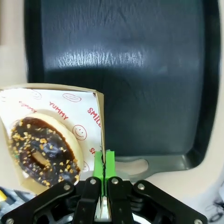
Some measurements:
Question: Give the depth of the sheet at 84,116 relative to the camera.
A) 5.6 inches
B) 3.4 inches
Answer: A

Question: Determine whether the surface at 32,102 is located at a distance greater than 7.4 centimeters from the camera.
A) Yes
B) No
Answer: A

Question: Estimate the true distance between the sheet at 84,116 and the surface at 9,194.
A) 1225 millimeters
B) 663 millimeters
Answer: B

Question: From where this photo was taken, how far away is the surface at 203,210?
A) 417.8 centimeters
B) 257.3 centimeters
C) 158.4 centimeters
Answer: C

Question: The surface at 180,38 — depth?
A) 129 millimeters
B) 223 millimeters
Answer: B

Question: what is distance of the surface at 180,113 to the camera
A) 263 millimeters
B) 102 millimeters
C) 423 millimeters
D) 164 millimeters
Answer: A

